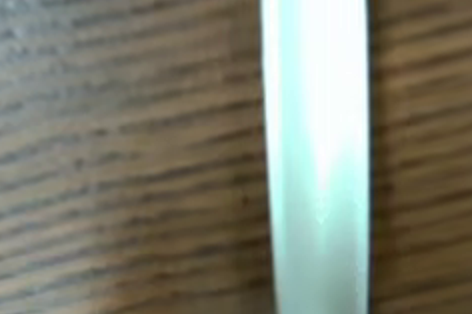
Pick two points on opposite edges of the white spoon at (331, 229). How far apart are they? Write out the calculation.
Physical size: about 1.1 cm
Opposite edges: (272, 231), (366, 228)
Size in the image = sqrt((366 - 272)^2 + (231 - 228)^2) = 94 px
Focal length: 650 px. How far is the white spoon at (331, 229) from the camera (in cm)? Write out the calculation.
Depth = focal length * physical size / size in the image = 650 * 1.1 / 94 = 7.6 cm
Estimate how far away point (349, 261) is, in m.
0.079
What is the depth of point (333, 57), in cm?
6.8
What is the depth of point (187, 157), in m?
0.075
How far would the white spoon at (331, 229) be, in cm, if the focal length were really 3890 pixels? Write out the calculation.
Depth = focal length * physical size / size in the image = 3890 * 1.1 / 94 = 45.5 cm
